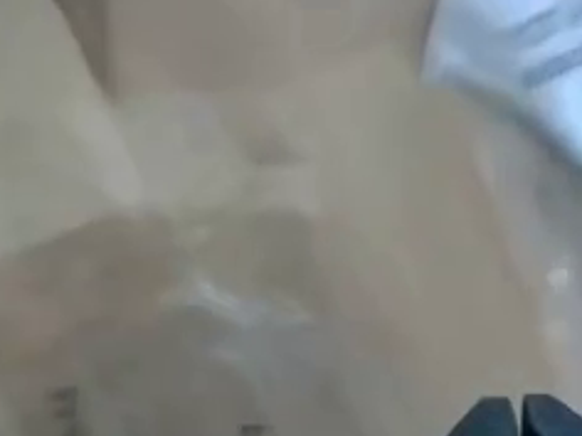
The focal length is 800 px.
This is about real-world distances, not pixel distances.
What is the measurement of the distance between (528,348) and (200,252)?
0.08m

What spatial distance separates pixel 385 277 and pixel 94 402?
0.07 metres

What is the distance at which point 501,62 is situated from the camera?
192mm

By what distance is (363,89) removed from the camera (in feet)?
0.63

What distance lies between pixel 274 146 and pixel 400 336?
52 mm

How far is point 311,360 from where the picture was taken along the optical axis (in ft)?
0.60

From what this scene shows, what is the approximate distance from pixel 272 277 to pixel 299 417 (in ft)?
0.11

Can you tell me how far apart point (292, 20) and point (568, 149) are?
72mm

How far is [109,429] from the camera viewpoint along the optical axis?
0.18m

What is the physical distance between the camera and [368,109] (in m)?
0.19

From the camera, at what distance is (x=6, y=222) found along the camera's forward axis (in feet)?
0.60

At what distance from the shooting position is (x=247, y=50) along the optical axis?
190 mm

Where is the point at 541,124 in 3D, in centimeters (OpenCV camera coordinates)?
(6.1, -2.3, 19.0)

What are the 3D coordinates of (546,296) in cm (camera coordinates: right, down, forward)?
(6.2, 1.9, 18.9)

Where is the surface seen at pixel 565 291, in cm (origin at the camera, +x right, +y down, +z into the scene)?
(6.8, 1.8, 18.9)

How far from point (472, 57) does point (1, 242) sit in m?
0.11

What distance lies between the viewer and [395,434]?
0.18m

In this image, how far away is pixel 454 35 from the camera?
0.632 ft
